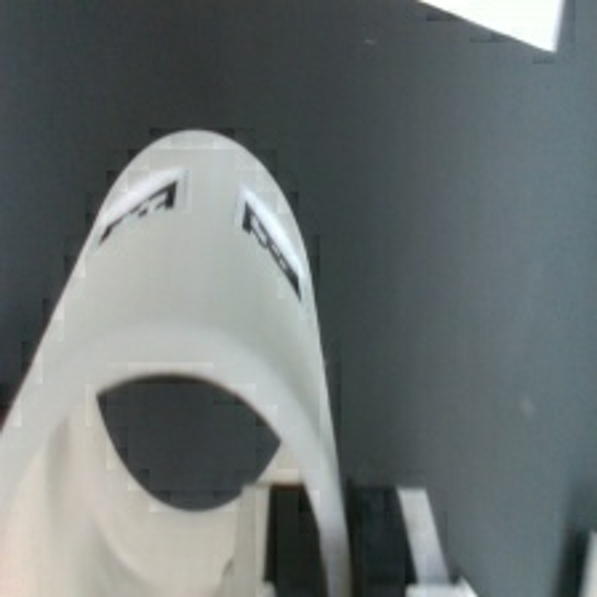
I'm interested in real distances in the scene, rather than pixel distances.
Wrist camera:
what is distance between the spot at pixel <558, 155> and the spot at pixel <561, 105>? 0.6 in
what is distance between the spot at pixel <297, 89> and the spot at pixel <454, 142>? 3.4 in
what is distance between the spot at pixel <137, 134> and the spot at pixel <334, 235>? 4.2 in
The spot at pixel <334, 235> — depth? 9.1 in
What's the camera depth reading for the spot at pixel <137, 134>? 8.6 in
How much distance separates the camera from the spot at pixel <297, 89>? 8.8 in
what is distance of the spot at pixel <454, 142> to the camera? 9.1 in
